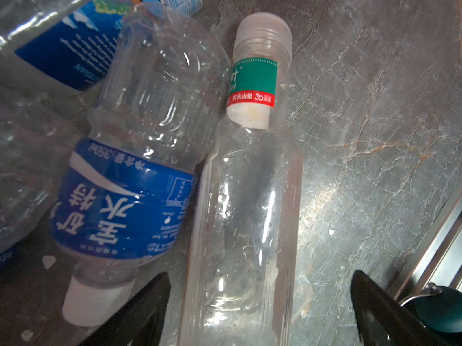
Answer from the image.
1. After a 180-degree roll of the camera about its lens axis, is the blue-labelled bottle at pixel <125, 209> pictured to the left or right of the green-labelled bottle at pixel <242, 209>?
Right
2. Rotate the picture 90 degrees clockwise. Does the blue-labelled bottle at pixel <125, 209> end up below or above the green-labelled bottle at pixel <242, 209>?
Above
